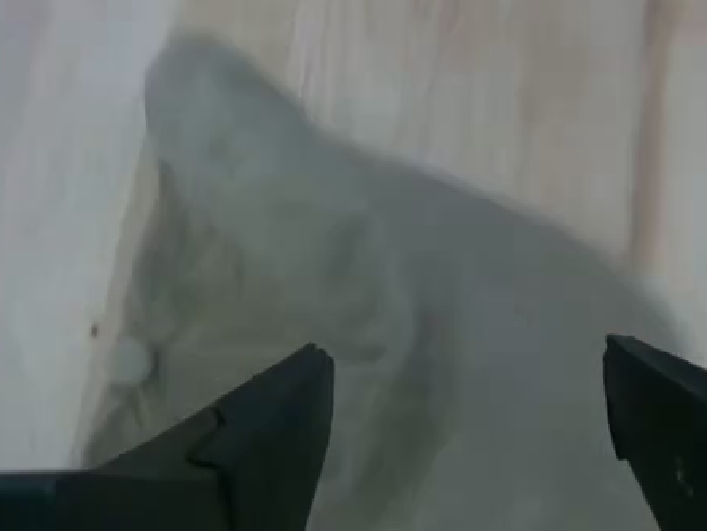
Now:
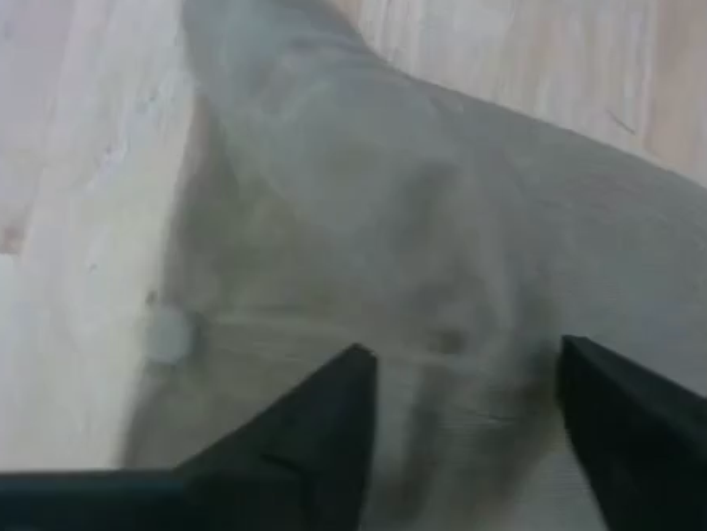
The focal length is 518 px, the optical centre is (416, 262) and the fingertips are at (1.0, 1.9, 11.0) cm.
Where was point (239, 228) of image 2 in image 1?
[191, 270]
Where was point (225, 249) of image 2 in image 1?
[179, 288]
